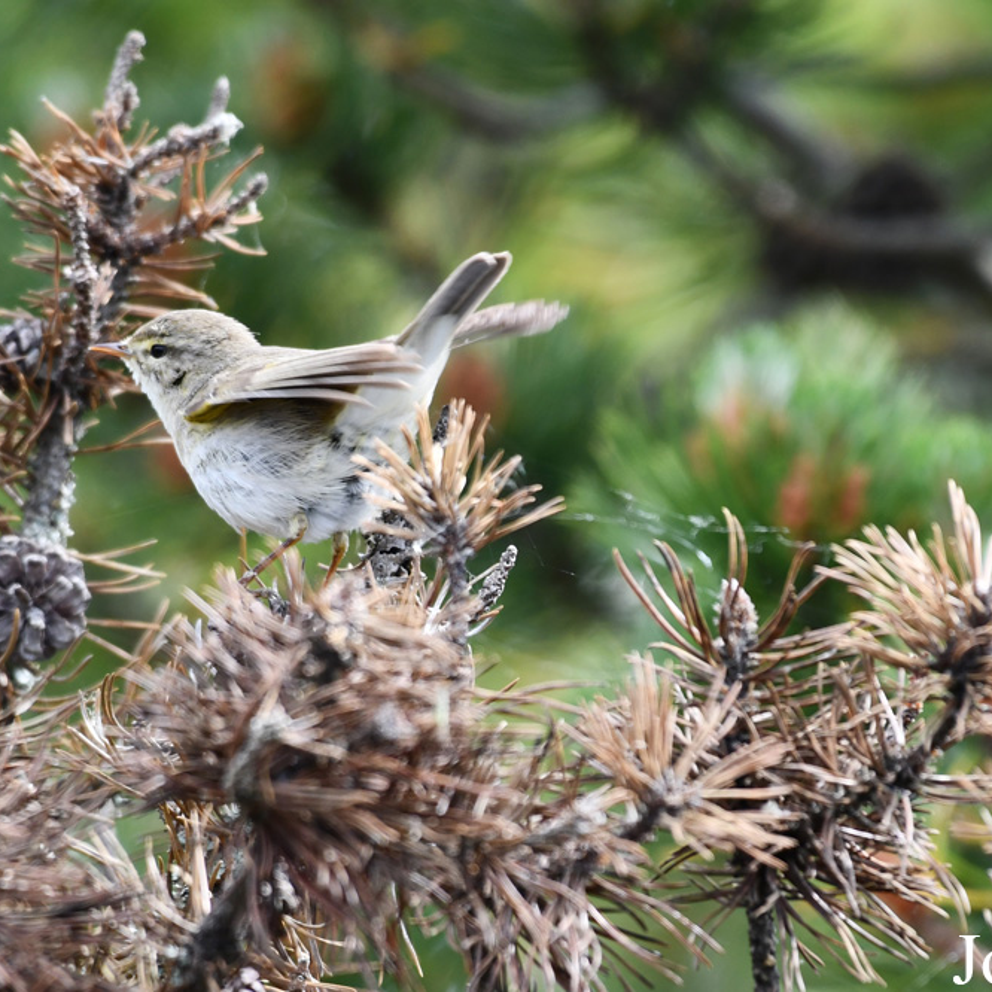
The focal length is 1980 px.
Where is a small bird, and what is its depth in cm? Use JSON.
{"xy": [306, 404], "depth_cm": 53.5}
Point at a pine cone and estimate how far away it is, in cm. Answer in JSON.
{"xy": [27, 598], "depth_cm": 41.1}
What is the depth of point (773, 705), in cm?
36.9
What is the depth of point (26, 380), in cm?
43.7
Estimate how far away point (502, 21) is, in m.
0.724
